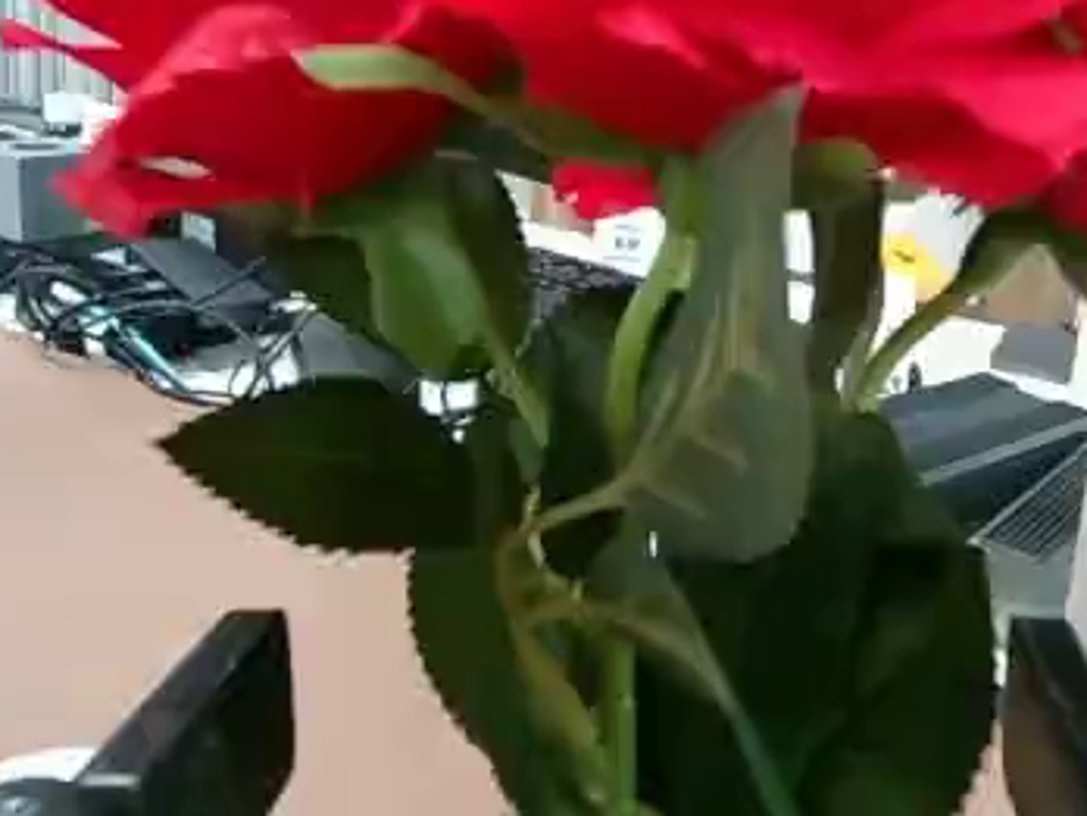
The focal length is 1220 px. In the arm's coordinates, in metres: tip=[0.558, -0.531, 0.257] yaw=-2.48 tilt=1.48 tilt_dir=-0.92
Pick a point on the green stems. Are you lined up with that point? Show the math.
Green stems: at (623, 758)
Spot straight below the gripper: below the image
Gap right in the image ≈ -0.002 m
Gap up in the image ≈ -0.022 m (as if seen from straight overhead; perspective puts the point's pixel above the landing spot)
Image right, in the arm's axes = (cos(yaw), sin(yaw)) = (cos(-2.48), sin(-2.48)) = (-0.789, -0.614)
Image up, in the arm's axes = (-sin(yaw), cos(yaw)) = (0.614, -0.789)
Move = gap right × image right + gap up × image up = -0.002 × (-0.789, -0.614) + (-0.022) × (0.614, -0.789) = (-0.012, 0.019) m
Target = tip + move = (0.558, -0.531) + (-0.012, 0.019) = (0.546, -0.512) m
Distance to move = √((-0.012)² + 0.019²) = 0.022 m
Lined up (within 0.02 m)? 0.022 ≥ 0.02, so no
